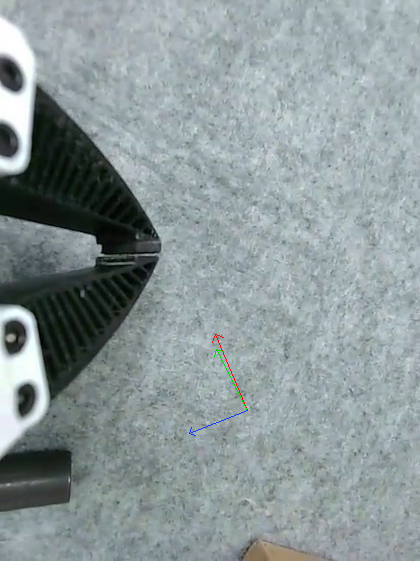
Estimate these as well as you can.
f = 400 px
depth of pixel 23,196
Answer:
8.2 cm.
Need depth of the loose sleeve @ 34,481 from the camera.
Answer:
13.6 cm.
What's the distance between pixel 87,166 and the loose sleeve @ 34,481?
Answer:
10.8 cm.
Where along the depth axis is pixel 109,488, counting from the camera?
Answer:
15.8 cm.
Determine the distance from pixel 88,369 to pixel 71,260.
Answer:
4.2 cm.
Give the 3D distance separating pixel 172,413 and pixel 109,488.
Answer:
3.7 cm.
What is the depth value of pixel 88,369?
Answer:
15.1 cm.
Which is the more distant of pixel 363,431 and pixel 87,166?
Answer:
Pixel 363,431.
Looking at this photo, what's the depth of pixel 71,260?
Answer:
14.5 cm.
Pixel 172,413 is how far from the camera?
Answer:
16.2 cm.
